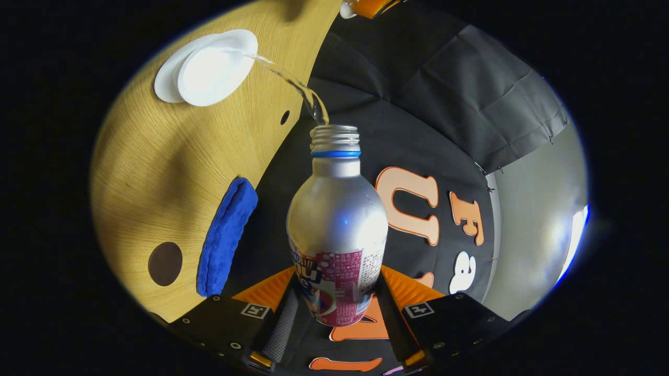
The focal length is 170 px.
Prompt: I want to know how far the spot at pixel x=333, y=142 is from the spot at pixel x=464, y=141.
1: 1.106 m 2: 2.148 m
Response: 1: 1.106 m

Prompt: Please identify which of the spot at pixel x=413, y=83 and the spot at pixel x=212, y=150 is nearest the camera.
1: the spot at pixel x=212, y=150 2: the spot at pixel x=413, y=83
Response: 1: the spot at pixel x=212, y=150

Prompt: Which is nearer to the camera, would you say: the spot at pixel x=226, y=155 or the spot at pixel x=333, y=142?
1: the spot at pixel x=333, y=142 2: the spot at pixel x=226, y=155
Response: 1: the spot at pixel x=333, y=142

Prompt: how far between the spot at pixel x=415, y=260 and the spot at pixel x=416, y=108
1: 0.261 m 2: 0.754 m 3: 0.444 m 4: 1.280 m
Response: 2: 0.754 m

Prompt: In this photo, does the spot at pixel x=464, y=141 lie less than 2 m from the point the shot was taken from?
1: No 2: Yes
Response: 2: Yes

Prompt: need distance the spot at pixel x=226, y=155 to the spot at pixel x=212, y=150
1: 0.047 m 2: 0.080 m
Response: 1: 0.047 m

